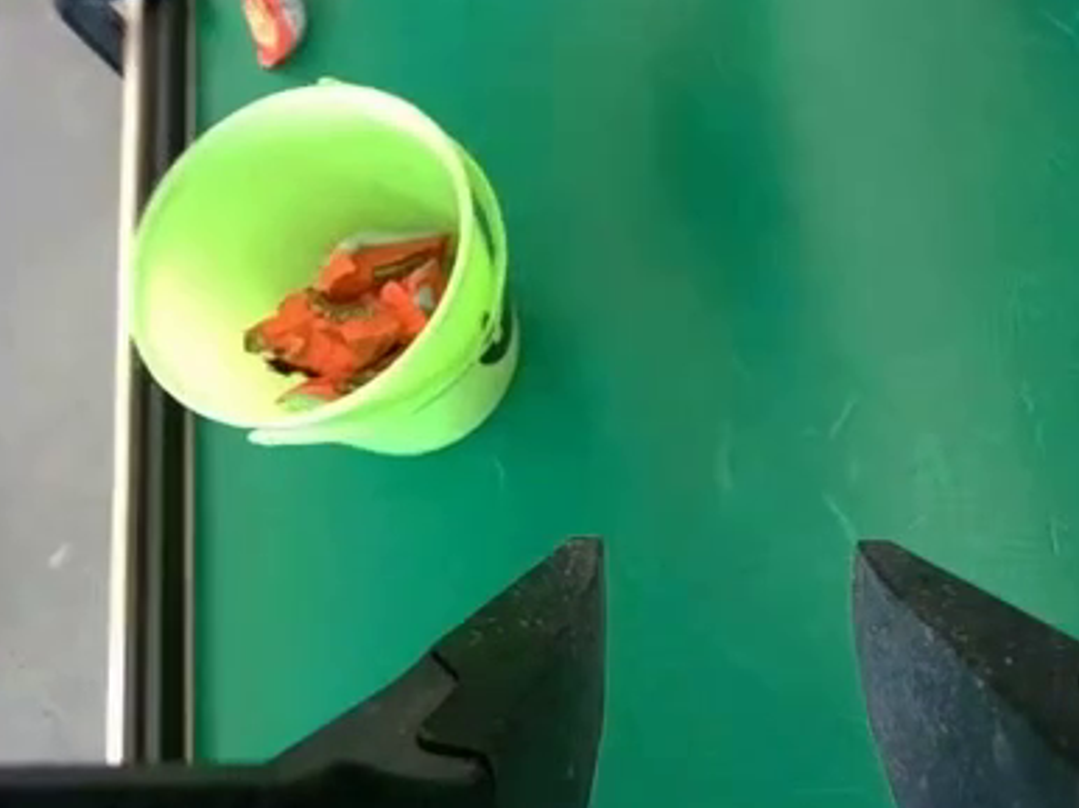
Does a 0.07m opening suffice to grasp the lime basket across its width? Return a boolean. false
